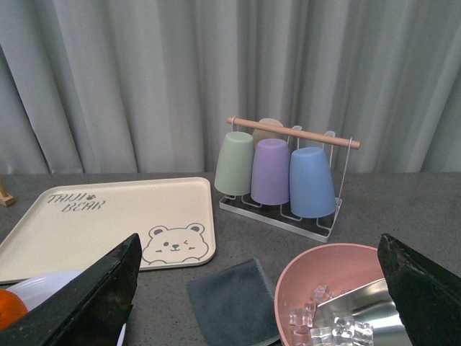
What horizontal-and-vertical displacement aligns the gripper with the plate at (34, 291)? Left by 29.0 cm; down by 27.6 cm.
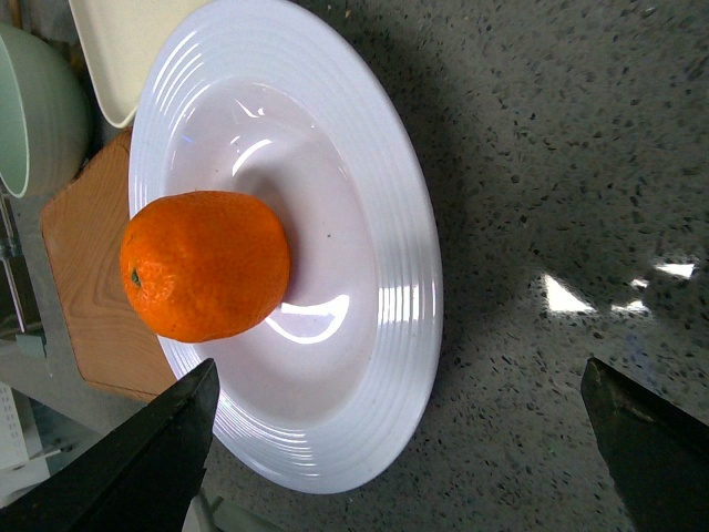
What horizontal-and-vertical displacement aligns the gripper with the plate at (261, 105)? Left by 4.8 cm; up by 3.7 cm.
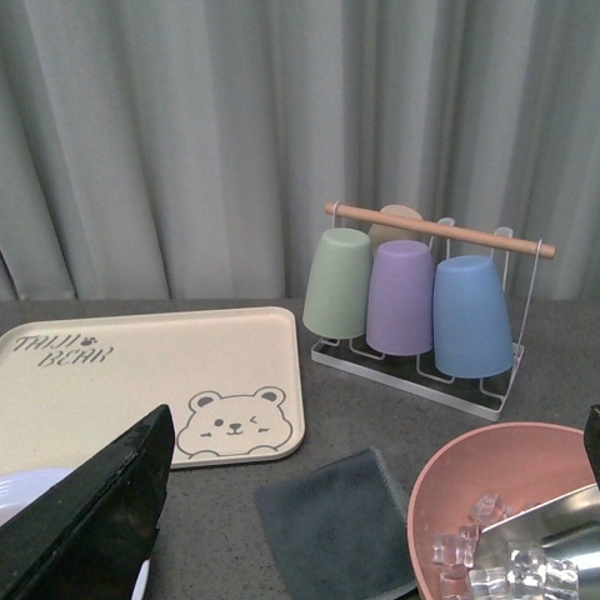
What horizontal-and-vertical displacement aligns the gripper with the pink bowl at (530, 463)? Right by 14.8 cm; down by 23.1 cm.
